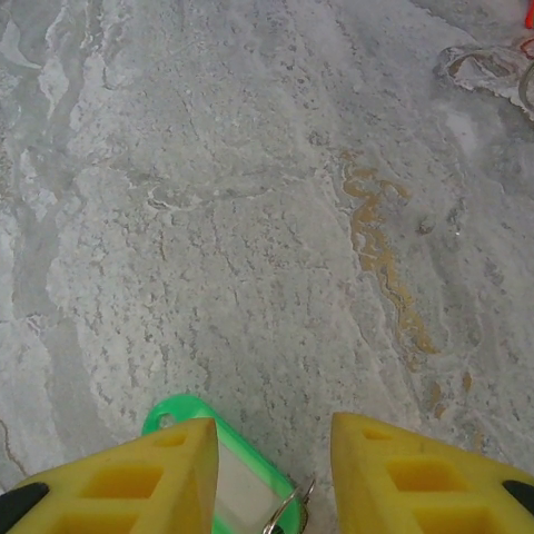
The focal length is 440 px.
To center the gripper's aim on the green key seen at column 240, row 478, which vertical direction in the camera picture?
Down
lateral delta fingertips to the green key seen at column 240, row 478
Left 0.8 centimeters
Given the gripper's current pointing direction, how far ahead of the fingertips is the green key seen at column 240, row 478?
0.9 centimeters
